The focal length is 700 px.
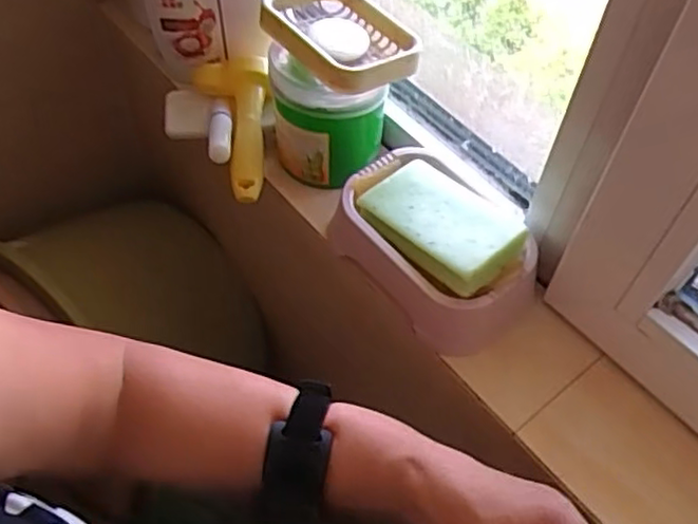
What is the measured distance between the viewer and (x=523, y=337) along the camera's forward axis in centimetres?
51.3

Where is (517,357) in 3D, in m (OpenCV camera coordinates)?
(0.122, 0.069, 0.507)

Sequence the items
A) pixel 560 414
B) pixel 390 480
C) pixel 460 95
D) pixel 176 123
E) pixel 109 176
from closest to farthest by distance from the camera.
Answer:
pixel 390 480
pixel 560 414
pixel 460 95
pixel 176 123
pixel 109 176

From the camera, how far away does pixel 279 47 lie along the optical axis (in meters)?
0.539

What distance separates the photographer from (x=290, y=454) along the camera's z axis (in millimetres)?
397

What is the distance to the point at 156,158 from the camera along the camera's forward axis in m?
0.860

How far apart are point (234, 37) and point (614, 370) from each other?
0.430 m

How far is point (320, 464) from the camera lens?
0.398 m

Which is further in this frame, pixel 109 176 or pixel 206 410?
pixel 109 176

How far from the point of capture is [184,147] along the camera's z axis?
0.856 m

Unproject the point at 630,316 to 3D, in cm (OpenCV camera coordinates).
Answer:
(18.8, 3.6, 46.6)

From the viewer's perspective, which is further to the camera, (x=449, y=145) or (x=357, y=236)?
(x=449, y=145)

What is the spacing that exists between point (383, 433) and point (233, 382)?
0.304ft

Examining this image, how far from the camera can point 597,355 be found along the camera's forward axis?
512 millimetres

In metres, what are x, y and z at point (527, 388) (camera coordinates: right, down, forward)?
(0.127, 0.089, 0.497)

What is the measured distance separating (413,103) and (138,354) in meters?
0.325

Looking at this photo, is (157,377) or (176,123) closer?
(157,377)

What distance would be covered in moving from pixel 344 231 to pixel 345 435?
18.1cm

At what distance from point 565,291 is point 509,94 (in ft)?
0.494

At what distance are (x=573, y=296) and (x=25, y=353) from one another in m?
0.352

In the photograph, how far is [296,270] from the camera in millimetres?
863

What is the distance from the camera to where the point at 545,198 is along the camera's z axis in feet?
1.671

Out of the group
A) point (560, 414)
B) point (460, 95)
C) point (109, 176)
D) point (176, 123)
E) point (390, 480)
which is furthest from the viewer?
point (109, 176)
